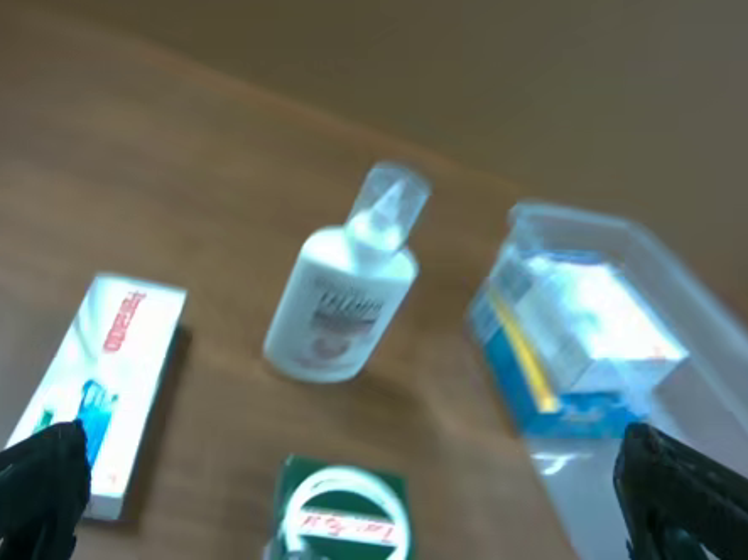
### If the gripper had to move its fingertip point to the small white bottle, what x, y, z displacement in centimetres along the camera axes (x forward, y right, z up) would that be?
(17.6, 0.2, 2.9)

